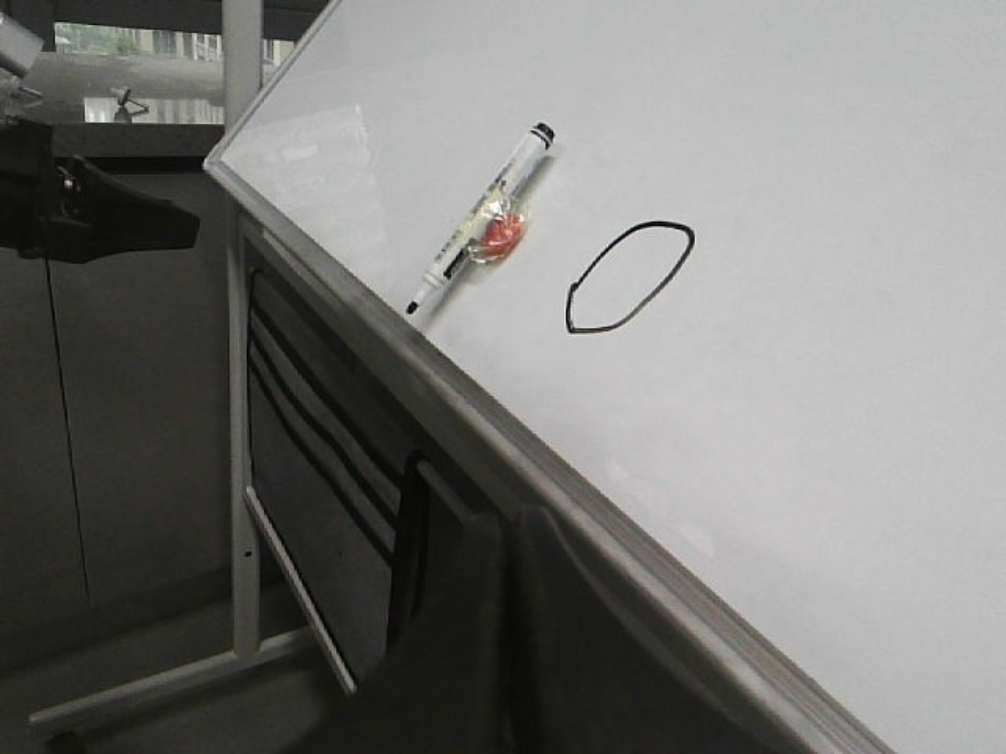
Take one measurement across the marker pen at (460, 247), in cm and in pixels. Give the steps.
Actual span ~ 13.5 cm
Edges: (411, 314), (548, 128)
Span in the image = sqrt((548 - 411)**2 + (314 - 128)**2) = 231 px
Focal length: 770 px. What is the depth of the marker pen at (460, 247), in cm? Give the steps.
Distance = focal length * actual span / span in the image = 770 * 13.5 / 231 = 45.0 cm
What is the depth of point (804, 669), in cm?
26.0
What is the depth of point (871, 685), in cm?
24.7
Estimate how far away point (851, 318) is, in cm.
30.7
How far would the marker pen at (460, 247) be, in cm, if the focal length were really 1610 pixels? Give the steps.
Distance = focal length * actual span / span in the image = 1610 * 13.5 / 231 = 94.1 cm
